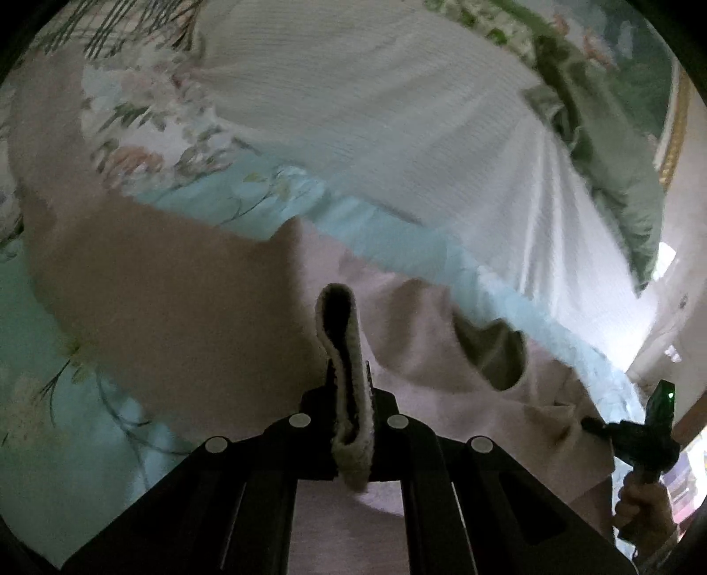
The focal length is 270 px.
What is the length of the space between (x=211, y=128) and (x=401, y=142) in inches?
9.85

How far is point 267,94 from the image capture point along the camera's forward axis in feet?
1.041

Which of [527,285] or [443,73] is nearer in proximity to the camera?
[443,73]

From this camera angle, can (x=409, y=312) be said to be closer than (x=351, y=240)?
Yes

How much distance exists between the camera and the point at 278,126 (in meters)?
0.340

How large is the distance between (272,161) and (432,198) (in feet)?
0.755

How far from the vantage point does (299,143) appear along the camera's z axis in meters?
0.350

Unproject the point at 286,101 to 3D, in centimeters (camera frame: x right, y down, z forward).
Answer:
(-9.3, -29.2, 32.1)

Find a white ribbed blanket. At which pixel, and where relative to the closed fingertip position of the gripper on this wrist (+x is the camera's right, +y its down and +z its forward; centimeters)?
(397,132), offset (6.5, -25.9, 18.7)

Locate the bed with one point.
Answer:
(132,442)

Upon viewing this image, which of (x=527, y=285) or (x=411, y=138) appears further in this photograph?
(x=527, y=285)

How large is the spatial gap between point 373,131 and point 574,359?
0.593m

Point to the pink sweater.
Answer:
(177, 309)

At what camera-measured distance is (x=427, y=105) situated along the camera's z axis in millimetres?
277

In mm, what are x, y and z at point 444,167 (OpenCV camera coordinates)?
(131, -181, 331)

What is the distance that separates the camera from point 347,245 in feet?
1.059

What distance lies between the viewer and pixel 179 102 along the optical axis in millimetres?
220

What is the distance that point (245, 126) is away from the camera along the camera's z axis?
1.025 ft

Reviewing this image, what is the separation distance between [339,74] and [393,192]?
7.56 inches

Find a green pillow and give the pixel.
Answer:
[618, 176]

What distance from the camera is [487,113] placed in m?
0.257
